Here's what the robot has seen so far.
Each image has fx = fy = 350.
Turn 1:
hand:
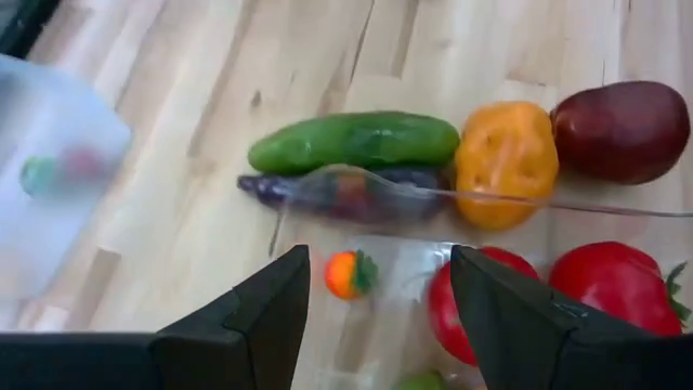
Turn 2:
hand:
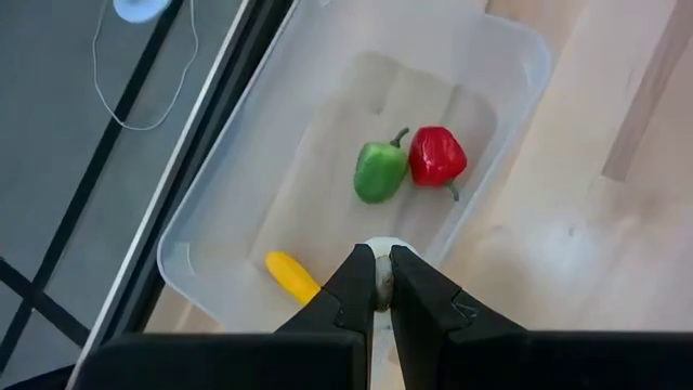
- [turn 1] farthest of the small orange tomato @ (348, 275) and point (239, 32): Point (239, 32)
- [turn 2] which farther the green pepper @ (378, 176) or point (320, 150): Point (320, 150)
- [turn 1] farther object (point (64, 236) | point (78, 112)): Point (78, 112)
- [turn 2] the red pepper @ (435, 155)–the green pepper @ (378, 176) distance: 33 mm
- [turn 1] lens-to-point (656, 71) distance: 287 mm
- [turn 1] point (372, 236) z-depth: 273 mm
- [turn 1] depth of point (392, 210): 263 mm
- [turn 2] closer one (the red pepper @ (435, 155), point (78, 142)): The red pepper @ (435, 155)
